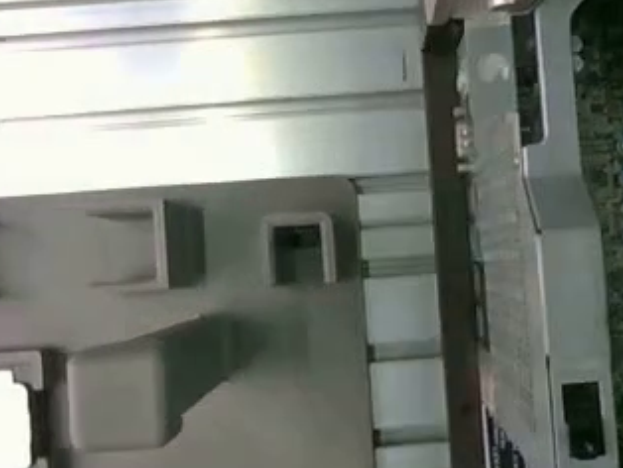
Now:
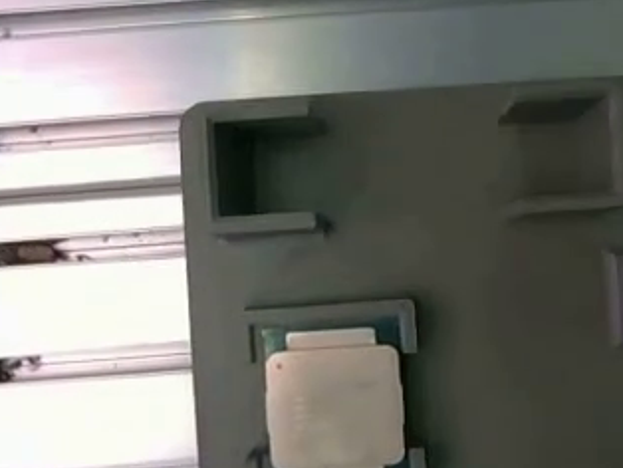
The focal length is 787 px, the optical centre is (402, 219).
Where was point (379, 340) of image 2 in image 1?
[15, 380]
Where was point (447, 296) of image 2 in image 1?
[78, 347]
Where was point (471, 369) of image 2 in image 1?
[95, 401]
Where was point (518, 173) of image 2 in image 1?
[131, 256]
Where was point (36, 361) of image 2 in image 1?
out of view
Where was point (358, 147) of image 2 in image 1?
[15, 237]
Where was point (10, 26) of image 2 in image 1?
out of view
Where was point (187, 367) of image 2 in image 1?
out of view
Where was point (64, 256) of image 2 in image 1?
out of view
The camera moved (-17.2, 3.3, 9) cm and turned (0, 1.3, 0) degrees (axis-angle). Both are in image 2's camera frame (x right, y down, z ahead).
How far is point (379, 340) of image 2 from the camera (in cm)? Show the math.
Match in image 1: (15, 380)
Lens distortion: small
Corrected for the turn = (15, 380) rotated by (0, -1.3, 0) degrees = (-7, 382)
Parallax in x = -7 - 379 = -386 px
Pixels from centre = -7 - 402 = -409 px
Depth = (focal length * move right - pixels from centre * move ahead) / parallax = (787 * (-17.2) - (-409) * 9) / (-386) = (-13536.4 - (-3681)) / (-386) = -9855.4 / (-386) = 25.5 cm
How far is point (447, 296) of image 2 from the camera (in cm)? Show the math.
Match in image 1: (78, 347)
Lens distortion: small
Corrected for the turn = (78, 347) rotated by (0, -1.3, 0) degrees = (57, 348)
Parallax in x = 57 - 447 = -390 px
Pixels from centre = 57 - 402 = -345 px
Depth = (focal length * move right - pixels from centre * move ahead) / parallax = (787 * (-17.2) - (-345) * 9) / (-390) = (-13536.4 - (-3105)) / (-390) = -10431.4 / (-390) = 26.7 cm
